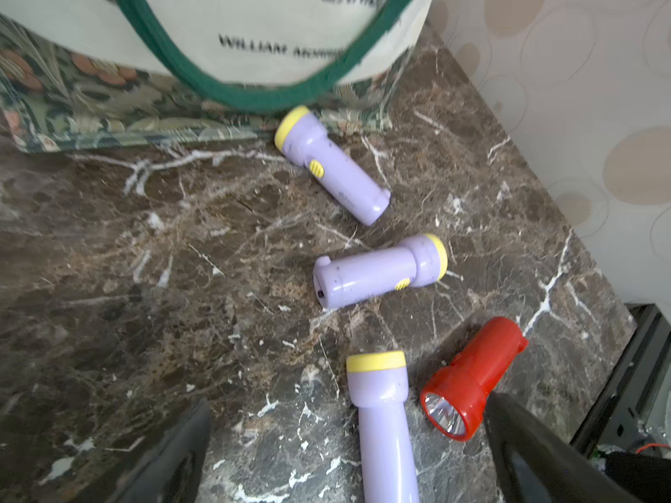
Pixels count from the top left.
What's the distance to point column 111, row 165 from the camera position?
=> 22.9 cm.
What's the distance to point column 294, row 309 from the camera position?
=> 23.5 cm.
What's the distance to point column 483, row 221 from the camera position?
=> 35.8 cm.
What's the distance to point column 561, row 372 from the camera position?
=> 31.0 cm.
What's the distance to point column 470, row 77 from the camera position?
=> 56.0 cm.
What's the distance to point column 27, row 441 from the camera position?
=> 16.0 cm.
